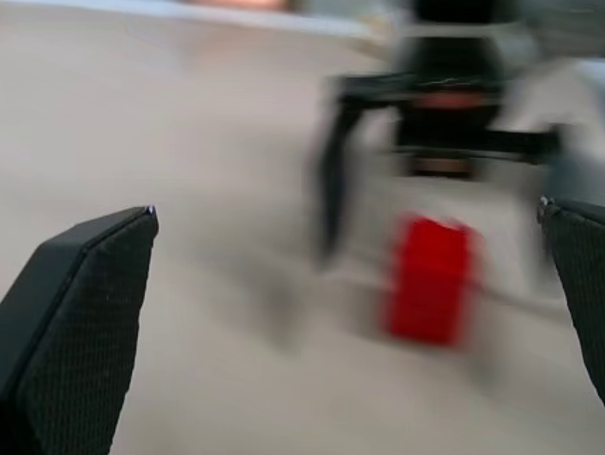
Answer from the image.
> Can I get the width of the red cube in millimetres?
28 mm
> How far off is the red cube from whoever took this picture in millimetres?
206 mm
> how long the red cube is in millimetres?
48 mm
